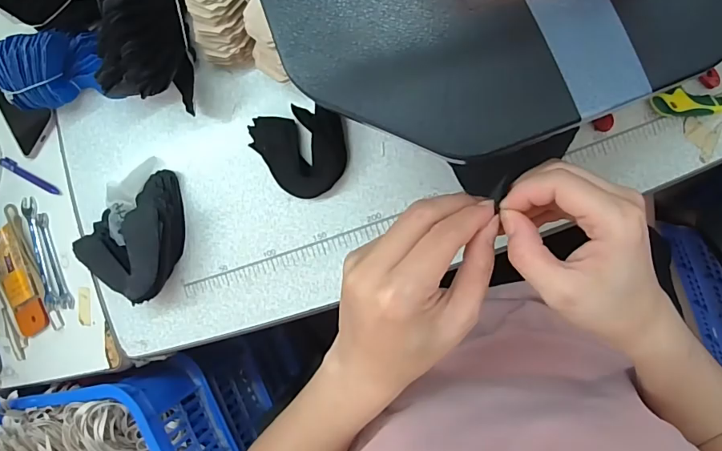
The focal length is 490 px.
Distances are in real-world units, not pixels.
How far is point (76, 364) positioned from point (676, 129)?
680mm

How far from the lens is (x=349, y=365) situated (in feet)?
0.883

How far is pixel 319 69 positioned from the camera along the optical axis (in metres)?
0.226

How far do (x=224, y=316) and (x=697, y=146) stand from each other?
45.3 cm

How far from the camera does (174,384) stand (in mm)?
593

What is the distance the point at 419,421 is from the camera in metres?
0.300

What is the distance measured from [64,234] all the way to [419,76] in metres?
0.483

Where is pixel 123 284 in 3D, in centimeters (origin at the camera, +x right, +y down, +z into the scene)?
(-22.2, 5.9, 42.3)

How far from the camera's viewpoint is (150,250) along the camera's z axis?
40.8 centimetres

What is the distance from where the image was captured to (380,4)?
21.7cm

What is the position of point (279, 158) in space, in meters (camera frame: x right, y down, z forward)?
(-0.069, -0.056, 0.409)

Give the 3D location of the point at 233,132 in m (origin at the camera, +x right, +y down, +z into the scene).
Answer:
(-0.116, -0.084, 0.431)

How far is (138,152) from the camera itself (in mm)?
459

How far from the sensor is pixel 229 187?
43.7cm

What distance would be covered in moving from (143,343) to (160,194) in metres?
0.168

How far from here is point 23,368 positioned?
1.784 feet

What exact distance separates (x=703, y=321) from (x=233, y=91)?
1.113m
